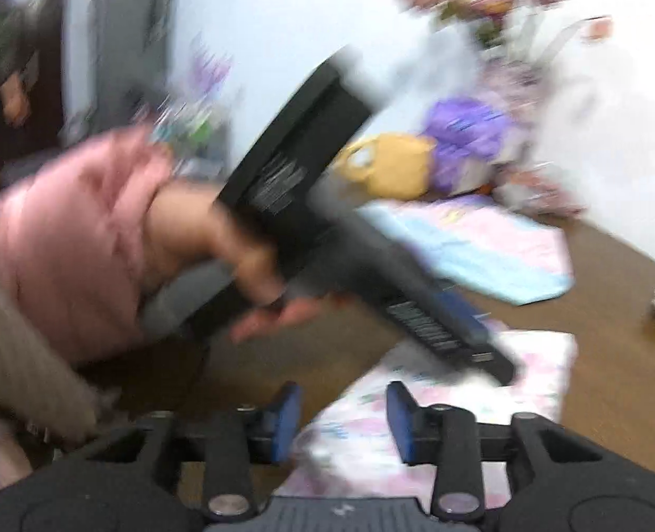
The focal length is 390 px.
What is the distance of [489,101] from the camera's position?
551mm

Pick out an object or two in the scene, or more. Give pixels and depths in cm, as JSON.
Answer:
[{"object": "pink sleeve", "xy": [83, 233], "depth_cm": 17.9}]

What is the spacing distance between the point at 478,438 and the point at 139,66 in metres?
2.720

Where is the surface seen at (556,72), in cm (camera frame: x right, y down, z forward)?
(43.1, -38.4, 59.8)

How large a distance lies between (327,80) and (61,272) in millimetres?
169

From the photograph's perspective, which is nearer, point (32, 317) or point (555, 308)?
point (32, 317)

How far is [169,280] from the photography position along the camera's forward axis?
0.207m

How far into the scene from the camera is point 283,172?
15.5 cm

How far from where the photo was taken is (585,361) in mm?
289

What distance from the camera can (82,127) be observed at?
2.158 m

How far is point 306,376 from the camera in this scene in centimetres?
25.7

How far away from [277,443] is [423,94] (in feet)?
3.095

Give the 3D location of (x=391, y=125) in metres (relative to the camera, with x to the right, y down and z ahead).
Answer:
(0.164, -0.371, 0.978)

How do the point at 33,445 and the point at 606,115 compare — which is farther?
the point at 606,115

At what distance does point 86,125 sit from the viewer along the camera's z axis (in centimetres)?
214.0

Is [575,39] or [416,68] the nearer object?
[575,39]

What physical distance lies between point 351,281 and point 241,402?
0.424 ft

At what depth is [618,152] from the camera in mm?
546
